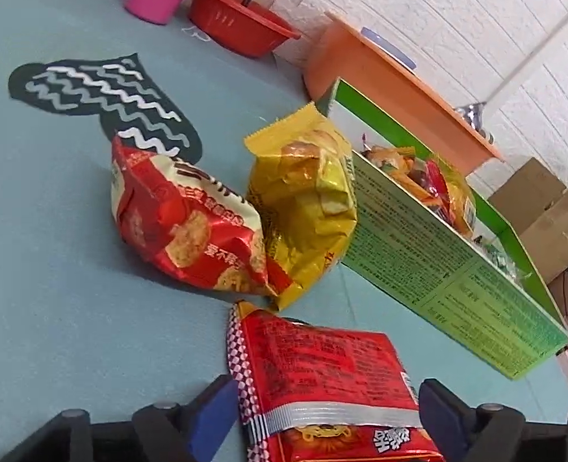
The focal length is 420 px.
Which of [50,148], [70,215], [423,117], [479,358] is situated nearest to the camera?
[70,215]

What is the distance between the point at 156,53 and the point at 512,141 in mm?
777

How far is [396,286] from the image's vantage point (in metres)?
0.29

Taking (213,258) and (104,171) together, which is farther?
(104,171)

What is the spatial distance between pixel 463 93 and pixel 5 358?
84.5 centimetres

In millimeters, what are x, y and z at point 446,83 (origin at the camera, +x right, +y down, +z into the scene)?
(306, -295, 745)

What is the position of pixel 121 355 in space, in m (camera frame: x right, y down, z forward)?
(-0.061, 0.044, 0.143)

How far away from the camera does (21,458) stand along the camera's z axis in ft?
0.23

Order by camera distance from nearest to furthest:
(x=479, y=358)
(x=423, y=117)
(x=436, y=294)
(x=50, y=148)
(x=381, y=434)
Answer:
(x=381, y=434)
(x=50, y=148)
(x=436, y=294)
(x=479, y=358)
(x=423, y=117)

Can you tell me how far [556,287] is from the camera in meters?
0.91

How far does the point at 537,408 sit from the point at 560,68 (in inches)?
29.56

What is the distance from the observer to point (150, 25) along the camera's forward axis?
1.422 ft

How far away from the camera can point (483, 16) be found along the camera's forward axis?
2.147 feet

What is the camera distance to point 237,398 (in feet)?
0.44

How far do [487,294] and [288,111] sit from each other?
0.973 feet

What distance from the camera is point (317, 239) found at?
20.7 centimetres

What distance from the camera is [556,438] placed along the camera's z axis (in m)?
0.07

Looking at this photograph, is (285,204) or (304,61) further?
(304,61)

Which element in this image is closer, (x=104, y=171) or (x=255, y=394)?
(x=255, y=394)

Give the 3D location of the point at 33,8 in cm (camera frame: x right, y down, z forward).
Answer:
(-24.0, -21.6, 30.5)

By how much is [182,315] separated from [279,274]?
0.161ft

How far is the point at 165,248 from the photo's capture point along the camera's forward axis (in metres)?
0.17

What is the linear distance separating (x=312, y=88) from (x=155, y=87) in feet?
0.93
